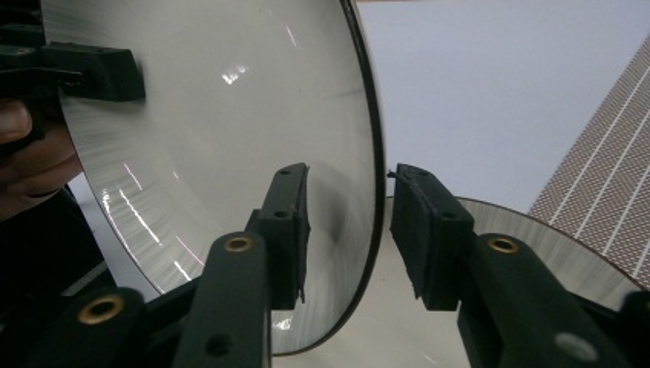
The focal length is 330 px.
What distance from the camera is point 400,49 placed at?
0.381 m

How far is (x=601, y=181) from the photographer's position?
0.188m

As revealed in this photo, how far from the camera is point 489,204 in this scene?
0.472 feet

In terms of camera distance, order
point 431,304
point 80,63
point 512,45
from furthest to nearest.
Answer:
1. point 512,45
2. point 80,63
3. point 431,304

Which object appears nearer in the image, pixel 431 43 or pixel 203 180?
pixel 203 180

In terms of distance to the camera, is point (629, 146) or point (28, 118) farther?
point (629, 146)

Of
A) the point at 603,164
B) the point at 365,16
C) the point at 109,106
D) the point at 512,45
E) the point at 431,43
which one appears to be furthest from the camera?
the point at 365,16

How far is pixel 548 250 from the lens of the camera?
0.132 meters

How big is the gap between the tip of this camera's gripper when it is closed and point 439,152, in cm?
15.4

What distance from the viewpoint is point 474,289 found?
0.070 m

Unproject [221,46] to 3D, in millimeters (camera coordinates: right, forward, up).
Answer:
(-42, 135, 56)

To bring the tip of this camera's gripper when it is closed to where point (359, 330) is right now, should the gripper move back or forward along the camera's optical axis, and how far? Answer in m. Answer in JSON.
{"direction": "forward", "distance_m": 0.049}

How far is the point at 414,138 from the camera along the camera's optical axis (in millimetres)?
262

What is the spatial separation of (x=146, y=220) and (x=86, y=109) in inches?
2.55

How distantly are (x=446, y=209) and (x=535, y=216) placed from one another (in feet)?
0.457

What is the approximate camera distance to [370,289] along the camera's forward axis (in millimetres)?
171

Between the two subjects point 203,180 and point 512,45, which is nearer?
point 203,180

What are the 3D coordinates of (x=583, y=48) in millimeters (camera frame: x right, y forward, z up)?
(221, 283, 116)

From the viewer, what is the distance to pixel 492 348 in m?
0.061

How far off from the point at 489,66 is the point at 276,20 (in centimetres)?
26.3

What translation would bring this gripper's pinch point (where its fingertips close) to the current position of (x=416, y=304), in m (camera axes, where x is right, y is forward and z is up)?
(0.035, 0.048, -0.052)

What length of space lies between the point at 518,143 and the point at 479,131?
0.030m

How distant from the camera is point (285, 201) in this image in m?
0.078

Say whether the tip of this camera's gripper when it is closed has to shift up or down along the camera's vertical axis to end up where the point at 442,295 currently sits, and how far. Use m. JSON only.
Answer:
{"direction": "down", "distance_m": 0.020}

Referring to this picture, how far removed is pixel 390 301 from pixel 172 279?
0.370ft

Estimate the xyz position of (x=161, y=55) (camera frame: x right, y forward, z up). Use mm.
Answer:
(-79, 160, 62)

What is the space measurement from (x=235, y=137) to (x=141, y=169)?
0.069 meters
